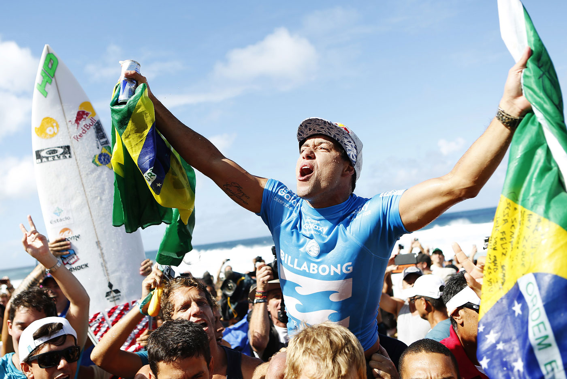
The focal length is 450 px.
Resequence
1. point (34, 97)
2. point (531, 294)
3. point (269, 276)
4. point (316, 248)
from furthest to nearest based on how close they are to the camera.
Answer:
point (34, 97)
point (269, 276)
point (316, 248)
point (531, 294)

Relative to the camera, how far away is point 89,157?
5816 millimetres

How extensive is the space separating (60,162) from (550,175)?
5.56 meters

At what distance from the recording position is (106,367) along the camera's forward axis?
3.02 m

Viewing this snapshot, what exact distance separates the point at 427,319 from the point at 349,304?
7.68 feet

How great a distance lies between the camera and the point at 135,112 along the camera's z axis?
8.11 feet

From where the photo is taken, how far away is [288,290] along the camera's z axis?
8.16ft

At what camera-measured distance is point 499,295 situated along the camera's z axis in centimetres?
177

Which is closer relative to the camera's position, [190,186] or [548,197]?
[548,197]

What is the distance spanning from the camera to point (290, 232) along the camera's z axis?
2.52 m

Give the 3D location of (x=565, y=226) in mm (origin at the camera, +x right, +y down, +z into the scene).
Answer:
(1037, 136, 1643)

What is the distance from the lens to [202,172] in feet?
8.84

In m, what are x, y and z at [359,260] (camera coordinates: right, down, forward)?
(0.40, 0.37, 2.32)

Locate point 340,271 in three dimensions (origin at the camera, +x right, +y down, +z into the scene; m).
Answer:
(0.29, 0.42, 2.31)

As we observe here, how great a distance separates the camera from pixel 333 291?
7.61 feet

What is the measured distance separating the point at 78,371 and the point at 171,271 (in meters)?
0.92

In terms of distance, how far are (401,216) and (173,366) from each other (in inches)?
58.2

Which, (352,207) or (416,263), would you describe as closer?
(352,207)

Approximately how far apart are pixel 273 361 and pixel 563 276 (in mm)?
1326

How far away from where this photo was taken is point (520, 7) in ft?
6.18

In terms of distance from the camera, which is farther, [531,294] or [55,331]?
[55,331]

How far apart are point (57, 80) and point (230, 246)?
229 ft

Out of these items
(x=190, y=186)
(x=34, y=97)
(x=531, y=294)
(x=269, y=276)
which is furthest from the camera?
(x=34, y=97)
